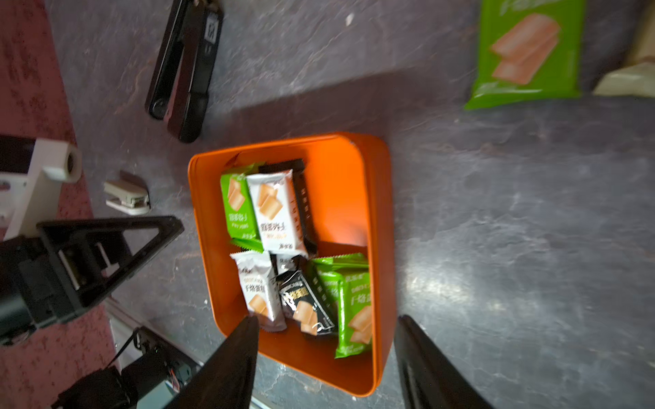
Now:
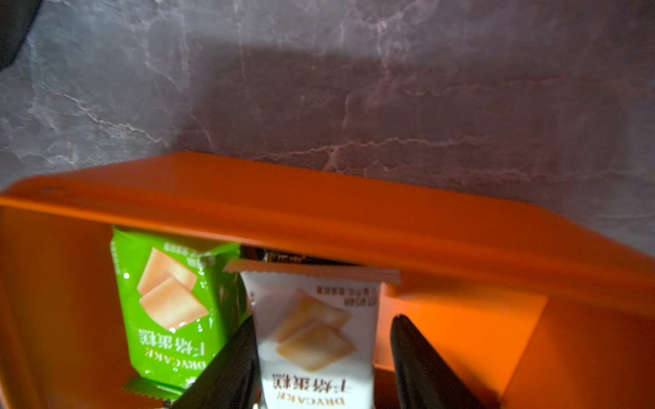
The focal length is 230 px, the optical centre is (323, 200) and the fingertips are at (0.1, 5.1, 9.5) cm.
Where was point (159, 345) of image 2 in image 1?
[234, 219]
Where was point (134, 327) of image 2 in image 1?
[227, 213]
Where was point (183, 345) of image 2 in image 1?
[240, 217]
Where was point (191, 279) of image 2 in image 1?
[240, 187]
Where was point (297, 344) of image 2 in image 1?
[264, 207]
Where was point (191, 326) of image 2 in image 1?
[241, 207]
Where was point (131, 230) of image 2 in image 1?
[224, 172]
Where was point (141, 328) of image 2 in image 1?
[229, 213]
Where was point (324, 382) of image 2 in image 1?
[277, 225]
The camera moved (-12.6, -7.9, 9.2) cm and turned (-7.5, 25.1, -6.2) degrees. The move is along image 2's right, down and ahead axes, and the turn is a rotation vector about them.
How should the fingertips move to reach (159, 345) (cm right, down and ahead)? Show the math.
Match in image 1: (234, 219)
Lens distortion: small
Corrected for the turn = (234, 219) rotated by (7.5, -25.1, 6.2) degrees = (82, 170)
Parallax in y = 170 − 345 = -175 px
Pixels from centre = 170 − 200 = -30 px
Depth = (focal length × move down − pixels from centre × move ahead) / parallax = (230 × (-7.9) − (-30) × 9.2) / (-175) = (-1817 − (-276)) / (-175) = -1541 / (-175) = 8.8 cm
Right of the camera ≈ -6.3 cm
Down from the camera ≈ 5.2 cm
From the fingertips = (right, down, depth) − fingertips = (-6.3, 5.2, 8.8) − (0.1, 5.1, 9.5) = (-6.4, 0.1, -0.7) cm
Between the fingers? no
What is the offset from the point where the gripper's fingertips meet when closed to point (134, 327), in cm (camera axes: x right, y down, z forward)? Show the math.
Match in image 1: (227, 213)
Lens distortion: small
Corrected for the turn = (227, 213) rotated by (7.5, -25.1, 6.2) degrees = (69, 160)
Parallax in y = 160 − 327 = -167 px
Pixels from centre = 160 − 200 = -40 px
Depth = (focal length × move down − pixels from centre × move ahead) / parallax = (230 × (-7.9) − (-40) × 9.2) / (-167) = (-1817 − (-368)) / (-167) = -1449 / (-167) = 8.7 cm
Right of the camera ≈ -7.2 cm
Down from the camera ≈ 4.5 cm
From the fingertips = (right, down, depth) − fingertips = (-7.2, 4.5, 8.7) − (0.1, 5.1, 9.5) = (-7.3, -0.6, -0.8) cm
Between the fingers? no
